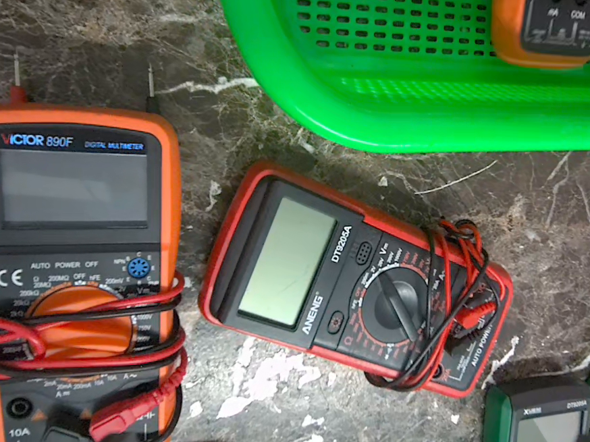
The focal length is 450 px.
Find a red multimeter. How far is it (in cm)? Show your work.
Pixel: (329, 279)
Edges: (336, 360), (380, 211)
Apparent size = sqrt((380 - 336)**2 + (360 - 211)**2) = 155 px
True size ~ 8.4 cm
Depth = focal length * true size / apparent size = 450 * 8.4 / 155 = 24.4 cm
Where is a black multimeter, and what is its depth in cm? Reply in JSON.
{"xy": [536, 411], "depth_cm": 33.1}
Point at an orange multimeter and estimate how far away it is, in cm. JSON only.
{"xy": [77, 354], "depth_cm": 20.0}
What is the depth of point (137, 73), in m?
0.231
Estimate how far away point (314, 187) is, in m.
0.245
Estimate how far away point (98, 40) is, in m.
0.223
